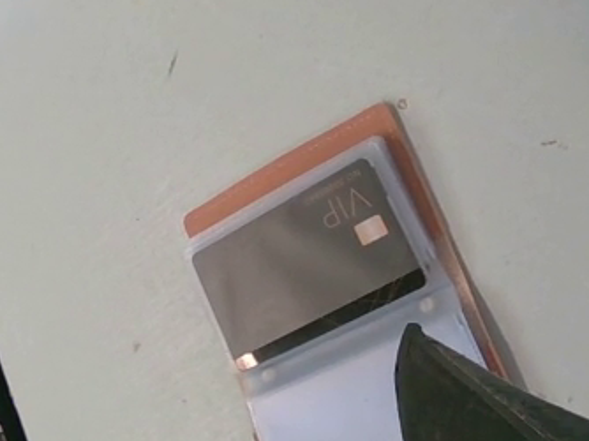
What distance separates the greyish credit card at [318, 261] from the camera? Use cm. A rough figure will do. 30 centimeters
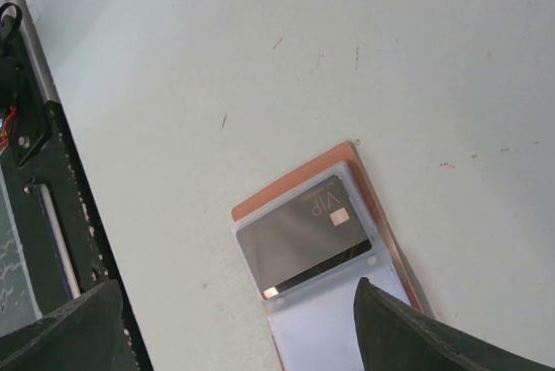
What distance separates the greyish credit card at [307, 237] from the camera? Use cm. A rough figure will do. 29 centimeters
